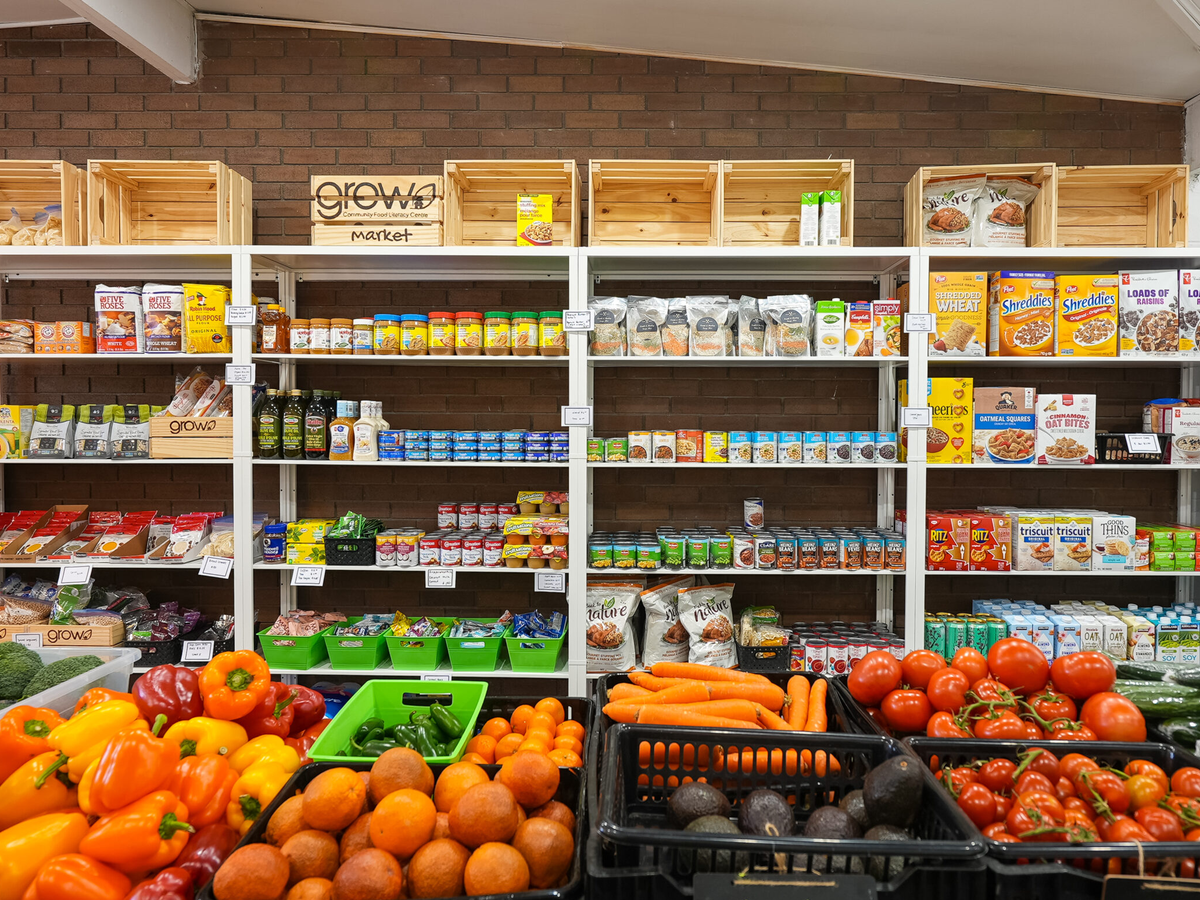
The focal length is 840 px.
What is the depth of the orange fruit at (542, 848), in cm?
129.2
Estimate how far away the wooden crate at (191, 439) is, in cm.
375.4
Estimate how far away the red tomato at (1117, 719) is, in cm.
168.8
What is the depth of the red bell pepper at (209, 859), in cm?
139.2
